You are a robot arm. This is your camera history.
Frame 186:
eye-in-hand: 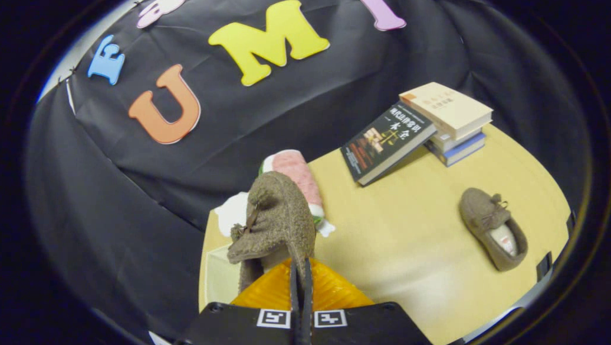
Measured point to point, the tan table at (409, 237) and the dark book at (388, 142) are 29 centimetres apart.
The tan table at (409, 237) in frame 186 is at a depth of 34 centimetres.
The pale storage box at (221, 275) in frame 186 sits 33 centimetres from the camera.
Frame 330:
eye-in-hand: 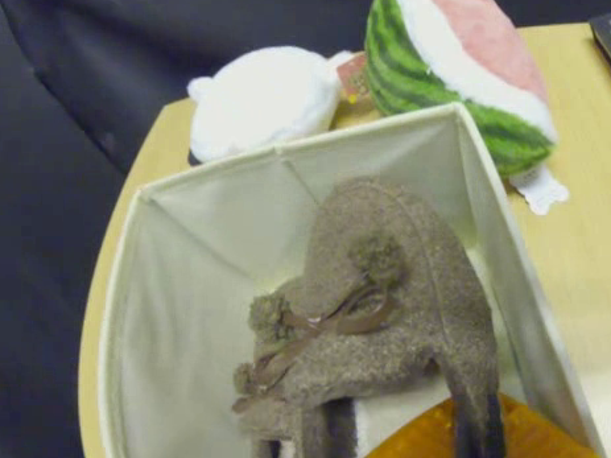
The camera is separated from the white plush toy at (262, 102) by 38 centimetres.
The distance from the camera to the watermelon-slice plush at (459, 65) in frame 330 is 28 centimetres.
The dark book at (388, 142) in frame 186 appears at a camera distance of 48 centimetres.
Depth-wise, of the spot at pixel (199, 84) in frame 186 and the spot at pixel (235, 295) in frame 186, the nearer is the spot at pixel (235, 295) in frame 186.
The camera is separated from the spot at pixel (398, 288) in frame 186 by 26 centimetres.
